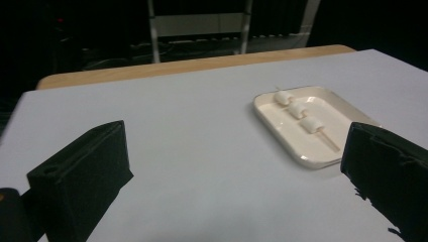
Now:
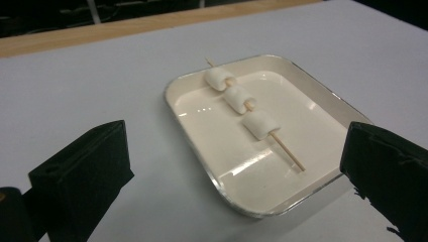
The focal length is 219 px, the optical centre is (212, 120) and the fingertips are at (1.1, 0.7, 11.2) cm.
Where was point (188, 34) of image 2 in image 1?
[257, 70]
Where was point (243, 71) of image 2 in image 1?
[299, 94]
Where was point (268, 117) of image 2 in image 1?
[317, 120]
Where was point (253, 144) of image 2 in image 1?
[308, 136]
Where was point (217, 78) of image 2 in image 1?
[284, 96]
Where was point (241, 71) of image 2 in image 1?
[297, 94]
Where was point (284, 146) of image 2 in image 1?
[328, 137]
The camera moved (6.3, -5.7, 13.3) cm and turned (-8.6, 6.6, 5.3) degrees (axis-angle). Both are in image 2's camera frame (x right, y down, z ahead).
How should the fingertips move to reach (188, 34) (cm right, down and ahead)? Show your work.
Match in image 1: (257, 70)
Lens distortion: small
With the camera's turn undone = (257, 70) rotated by (8.6, -6.6, -5.3) degrees = (226, 32)
Parallax in x = 226 - 188 = 38 px
Pixels from centre = 226 - 212 = 14 px
Depth = (focal length * move right - pixels from centre * move ahead) / parallax = (219 * 6.3 - 14 * 13.3) / 38 = (1379.7 - 186.2) / 38 = 1193.5 / 38 = 31.4 cm
Right of the camera = (x - centre x) * depth / focal length = (188 - 212) * 31.4 / 219 = -3.4 cm
Down from the camera = (y - centre y) * depth / focal length = (34 - 120) * 31.4 / 219 = -12.3 cm
From the fingertips = (right, down, depth) - fingertips = (-3.4, -12.3, 31.4) - (1.1, 0.7, 11.2) = (-4.5, -13.0, 20.2) cm
If I closed now, would that point be between the fingertips? no
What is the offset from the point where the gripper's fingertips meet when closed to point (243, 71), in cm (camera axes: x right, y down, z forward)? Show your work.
Match in image 1: (299, 94)
Lens distortion: small
With the camera's turn undone = (299, 94) rotated by (8.6, -6.6, -5.3) degrees = (269, 55)
Parallax in x = 269 - 243 = 26 px
Pixels from centre = 269 - 212 = 57 px
Depth = (focal length * move right - pixels from centre * move ahead) / parallax = (219 * 6.3 - 57 * 13.3) / 26 = (1379.7 - 758.1) / 26 = 621.6 / 26 = 23.9 cm
Right of the camera = (x - centre x) * depth / focal length = (243 - 212) * 23.9 / 219 = 3.4 cm
Down from the camera = (y - centre y) * depth / focal length = (71 - 120) * 23.9 / 219 = -5.3 cm
From the fingertips = (right, down, depth) - fingertips = (3.4, -5.3, 23.9) - (1.1, 0.7, 11.2) = (2.3, -6.0, 12.7) cm
If I closed now, would that point be between the fingertips? no
